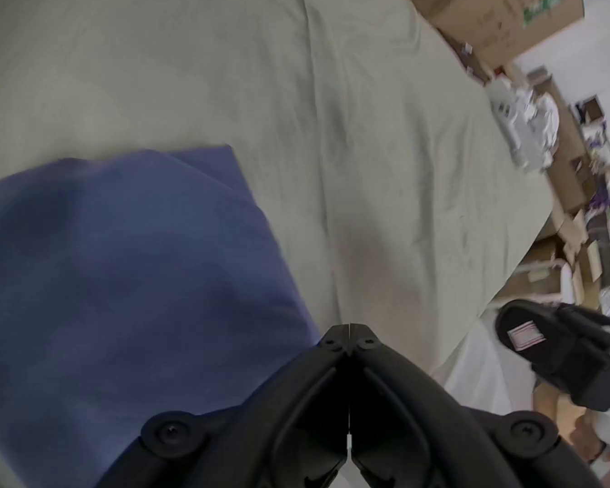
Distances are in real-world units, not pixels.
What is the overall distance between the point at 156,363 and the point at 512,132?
759 mm

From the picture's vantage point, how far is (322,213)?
0.188 m

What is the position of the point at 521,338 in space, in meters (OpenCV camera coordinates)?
(0.140, 0.069, 0.125)

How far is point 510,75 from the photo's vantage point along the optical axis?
65.4 centimetres

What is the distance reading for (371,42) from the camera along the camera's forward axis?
27.0 cm

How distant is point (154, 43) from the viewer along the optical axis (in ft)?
0.480

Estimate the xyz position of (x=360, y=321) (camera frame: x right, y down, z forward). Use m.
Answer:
(0.039, 0.058, 0.185)

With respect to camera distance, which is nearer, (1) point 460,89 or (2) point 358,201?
(2) point 358,201

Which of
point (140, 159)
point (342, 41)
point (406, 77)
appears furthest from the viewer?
point (406, 77)

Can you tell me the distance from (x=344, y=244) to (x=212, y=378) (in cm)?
12.7

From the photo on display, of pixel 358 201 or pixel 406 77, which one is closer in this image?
pixel 358 201

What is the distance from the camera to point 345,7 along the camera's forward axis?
10.51 inches

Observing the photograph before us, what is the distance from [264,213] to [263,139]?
56 millimetres

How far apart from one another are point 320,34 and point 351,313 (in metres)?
0.290

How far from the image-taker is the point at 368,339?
0.094 metres

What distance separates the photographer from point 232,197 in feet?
0.484

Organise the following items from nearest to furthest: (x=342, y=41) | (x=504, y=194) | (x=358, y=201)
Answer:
1. (x=358, y=201)
2. (x=342, y=41)
3. (x=504, y=194)

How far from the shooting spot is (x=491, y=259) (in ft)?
0.971

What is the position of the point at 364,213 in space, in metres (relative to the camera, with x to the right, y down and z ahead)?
(0.048, -0.024, 0.205)

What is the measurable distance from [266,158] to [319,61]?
13.4cm

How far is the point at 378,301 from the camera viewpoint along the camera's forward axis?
196 millimetres

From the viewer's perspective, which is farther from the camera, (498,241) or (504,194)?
(504,194)

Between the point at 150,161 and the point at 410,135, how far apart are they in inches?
10.13
